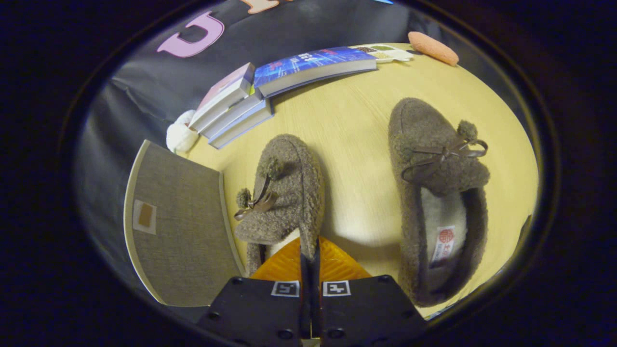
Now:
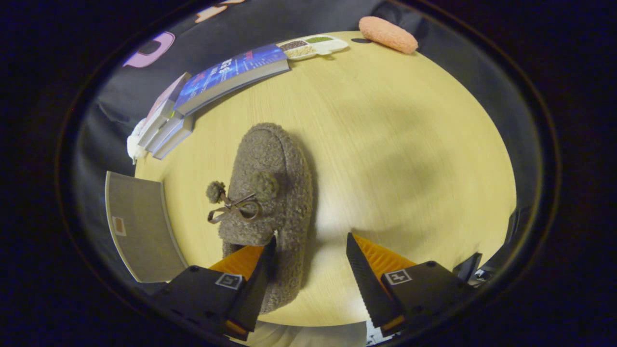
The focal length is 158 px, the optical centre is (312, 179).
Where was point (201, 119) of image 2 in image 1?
[284, 103]
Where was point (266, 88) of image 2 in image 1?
[364, 81]
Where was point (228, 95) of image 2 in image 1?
[316, 84]
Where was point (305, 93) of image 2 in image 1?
[406, 89]
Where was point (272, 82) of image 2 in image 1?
[367, 77]
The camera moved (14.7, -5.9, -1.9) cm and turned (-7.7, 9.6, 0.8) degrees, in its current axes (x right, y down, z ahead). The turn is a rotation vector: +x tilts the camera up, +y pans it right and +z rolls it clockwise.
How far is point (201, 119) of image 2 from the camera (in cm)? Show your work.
In image 1: (284, 103)
Lens distortion: too large to triangulate
Depth by eye ≈ 27.4 cm
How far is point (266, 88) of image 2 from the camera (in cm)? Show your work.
In image 1: (364, 81)
Lens distortion: too large to triangulate
Depth by eye ≈ 24.4 cm
